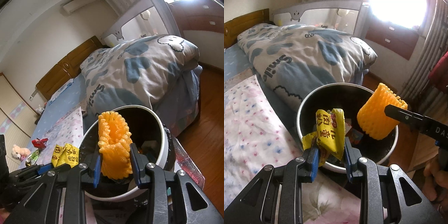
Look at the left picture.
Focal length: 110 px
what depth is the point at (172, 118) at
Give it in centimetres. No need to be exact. 48 cm
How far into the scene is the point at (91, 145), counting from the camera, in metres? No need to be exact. 0.26 m
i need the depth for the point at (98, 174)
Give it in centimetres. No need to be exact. 8 cm
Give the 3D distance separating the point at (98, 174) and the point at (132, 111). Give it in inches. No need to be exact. 7 in
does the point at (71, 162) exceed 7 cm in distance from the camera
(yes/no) yes
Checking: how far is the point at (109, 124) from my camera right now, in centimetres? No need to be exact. 12 cm
